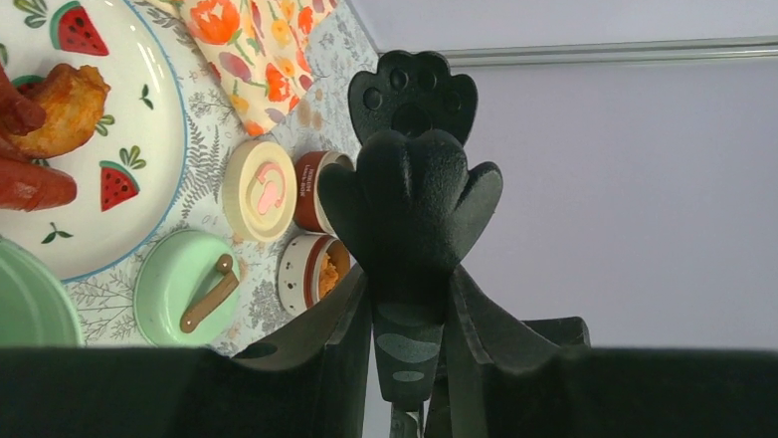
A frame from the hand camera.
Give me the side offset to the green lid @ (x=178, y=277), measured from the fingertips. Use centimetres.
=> Left 19.9 centimetres
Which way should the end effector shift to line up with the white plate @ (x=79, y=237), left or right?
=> Left
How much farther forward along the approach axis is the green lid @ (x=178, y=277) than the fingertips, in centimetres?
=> Around 10.8 centimetres
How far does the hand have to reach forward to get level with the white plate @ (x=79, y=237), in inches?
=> Around 3.6 inches
